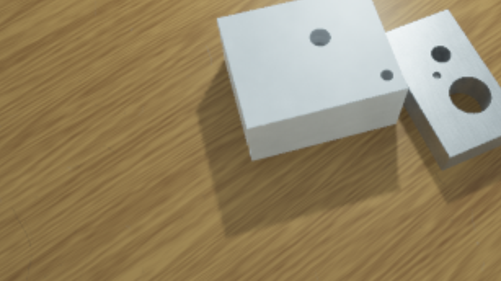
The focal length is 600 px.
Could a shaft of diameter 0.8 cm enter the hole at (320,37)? Yes
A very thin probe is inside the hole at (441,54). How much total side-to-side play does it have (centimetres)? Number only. 1.8
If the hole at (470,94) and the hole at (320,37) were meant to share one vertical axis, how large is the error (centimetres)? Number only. 13.5
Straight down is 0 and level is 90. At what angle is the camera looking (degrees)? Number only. 24
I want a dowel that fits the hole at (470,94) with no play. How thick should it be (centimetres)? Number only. 3.7
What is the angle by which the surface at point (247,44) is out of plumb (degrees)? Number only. 90
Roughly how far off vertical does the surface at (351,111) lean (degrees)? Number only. 0
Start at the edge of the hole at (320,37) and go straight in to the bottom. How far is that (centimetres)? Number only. 2.2
